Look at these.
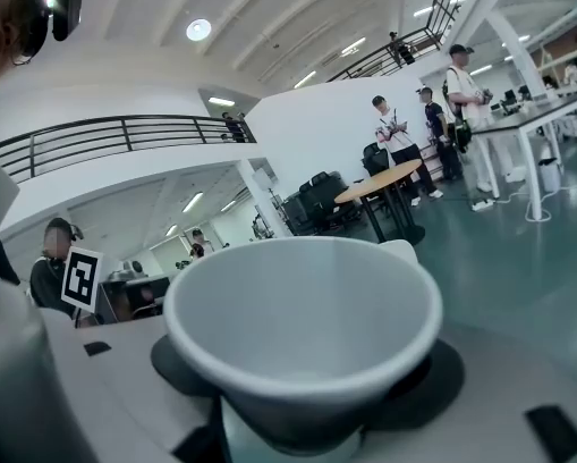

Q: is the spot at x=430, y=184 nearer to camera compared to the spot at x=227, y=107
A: Yes
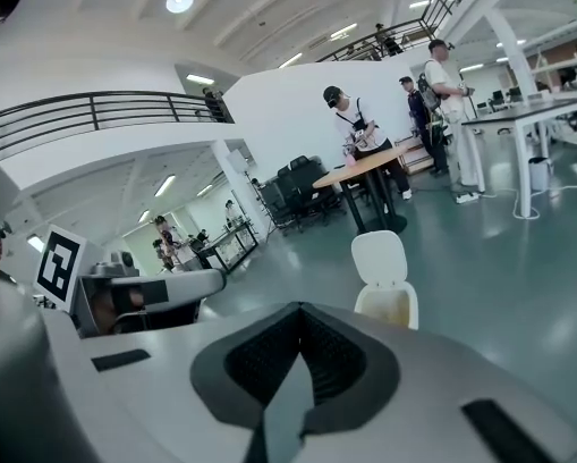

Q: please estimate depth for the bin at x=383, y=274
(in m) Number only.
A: 0.59
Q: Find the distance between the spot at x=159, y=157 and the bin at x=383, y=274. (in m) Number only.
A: 4.07
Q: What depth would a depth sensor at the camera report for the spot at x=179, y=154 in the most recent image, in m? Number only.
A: 3.29
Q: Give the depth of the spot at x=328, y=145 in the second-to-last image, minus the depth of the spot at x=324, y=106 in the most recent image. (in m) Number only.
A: 0.52
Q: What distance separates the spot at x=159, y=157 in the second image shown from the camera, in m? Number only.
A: 2.85
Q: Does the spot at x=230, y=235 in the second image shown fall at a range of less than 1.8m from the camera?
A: No
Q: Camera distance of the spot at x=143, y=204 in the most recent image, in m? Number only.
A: 4.59
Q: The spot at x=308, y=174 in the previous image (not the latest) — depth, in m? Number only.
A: 3.75
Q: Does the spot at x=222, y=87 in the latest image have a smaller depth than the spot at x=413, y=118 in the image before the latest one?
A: No
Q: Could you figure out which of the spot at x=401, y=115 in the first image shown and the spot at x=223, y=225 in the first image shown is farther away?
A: spot at x=223, y=225 in the first image shown
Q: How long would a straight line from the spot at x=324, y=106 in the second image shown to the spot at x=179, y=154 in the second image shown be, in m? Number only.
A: 3.24
